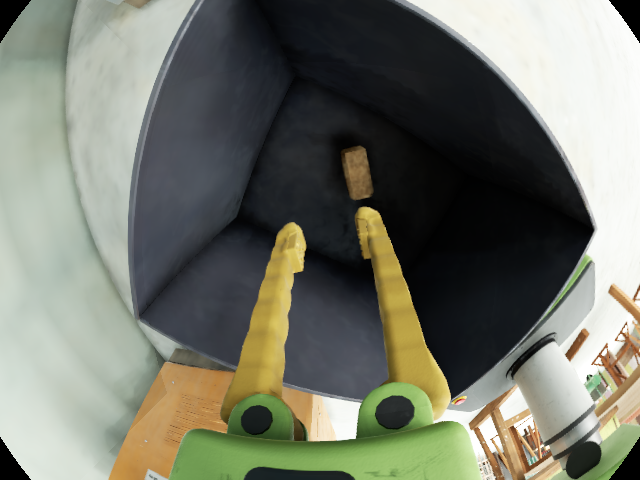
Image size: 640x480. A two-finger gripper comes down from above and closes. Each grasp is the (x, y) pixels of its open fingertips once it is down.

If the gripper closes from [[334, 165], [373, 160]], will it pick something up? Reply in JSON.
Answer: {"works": true}

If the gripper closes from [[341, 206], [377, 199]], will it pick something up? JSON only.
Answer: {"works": false, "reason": "slips"}

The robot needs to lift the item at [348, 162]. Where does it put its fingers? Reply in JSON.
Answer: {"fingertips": [[339, 175], [372, 168]]}

